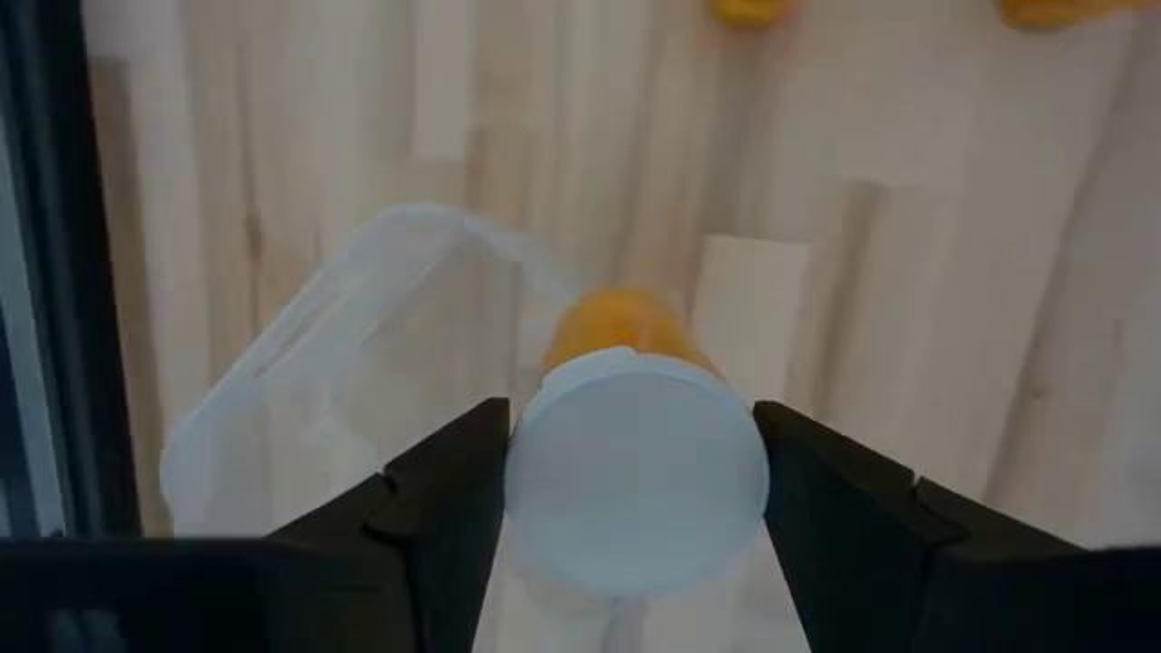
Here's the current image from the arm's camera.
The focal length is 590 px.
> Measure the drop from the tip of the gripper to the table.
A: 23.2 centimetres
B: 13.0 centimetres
B: 13.0 centimetres
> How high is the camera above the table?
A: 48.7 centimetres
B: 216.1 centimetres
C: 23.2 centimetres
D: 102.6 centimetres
C: 23.2 centimetres
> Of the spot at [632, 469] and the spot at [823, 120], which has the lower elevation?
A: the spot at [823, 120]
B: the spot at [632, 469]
A: the spot at [823, 120]
